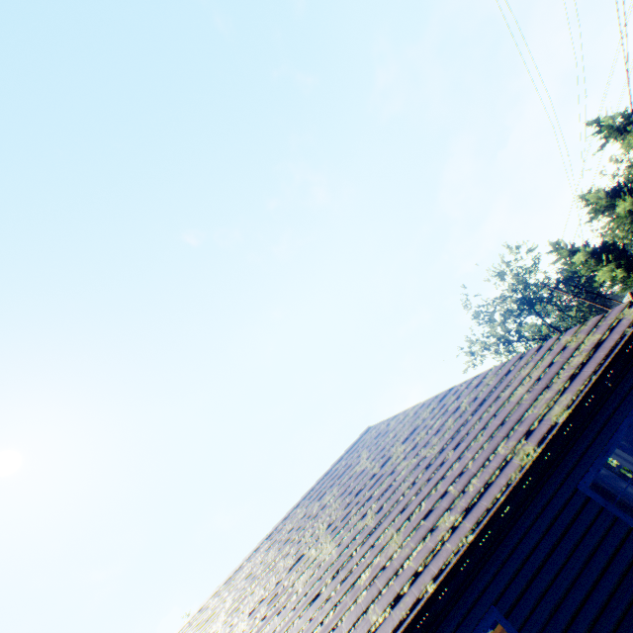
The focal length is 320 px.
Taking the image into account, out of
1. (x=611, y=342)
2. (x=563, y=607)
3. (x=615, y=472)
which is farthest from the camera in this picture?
(x=615, y=472)

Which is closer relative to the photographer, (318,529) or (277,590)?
(277,590)

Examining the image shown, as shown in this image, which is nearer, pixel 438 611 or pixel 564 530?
pixel 438 611

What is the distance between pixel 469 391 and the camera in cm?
820

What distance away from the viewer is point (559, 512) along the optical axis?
473 centimetres

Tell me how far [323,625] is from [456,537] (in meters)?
2.88

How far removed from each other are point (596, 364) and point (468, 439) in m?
2.69

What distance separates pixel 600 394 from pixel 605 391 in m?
0.11

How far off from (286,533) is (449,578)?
640cm

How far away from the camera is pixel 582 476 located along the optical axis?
192 inches

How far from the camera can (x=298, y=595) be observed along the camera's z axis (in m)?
6.71

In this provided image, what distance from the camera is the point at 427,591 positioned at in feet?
14.9

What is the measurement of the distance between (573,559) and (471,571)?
143cm

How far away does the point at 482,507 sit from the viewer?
4.99 metres

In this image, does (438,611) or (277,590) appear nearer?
(438,611)

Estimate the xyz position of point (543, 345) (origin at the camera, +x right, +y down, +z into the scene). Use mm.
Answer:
(5253, 675, 7324)

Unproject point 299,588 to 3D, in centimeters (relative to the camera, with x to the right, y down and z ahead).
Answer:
(-38, 592, 688)

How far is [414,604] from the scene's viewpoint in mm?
4523

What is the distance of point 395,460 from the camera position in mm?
8203

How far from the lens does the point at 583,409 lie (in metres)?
5.01

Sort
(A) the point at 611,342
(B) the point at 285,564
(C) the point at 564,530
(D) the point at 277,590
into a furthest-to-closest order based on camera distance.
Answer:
1. (B) the point at 285,564
2. (D) the point at 277,590
3. (A) the point at 611,342
4. (C) the point at 564,530

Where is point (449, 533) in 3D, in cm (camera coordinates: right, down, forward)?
(213, 348, 507)

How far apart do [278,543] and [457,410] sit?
6.60m
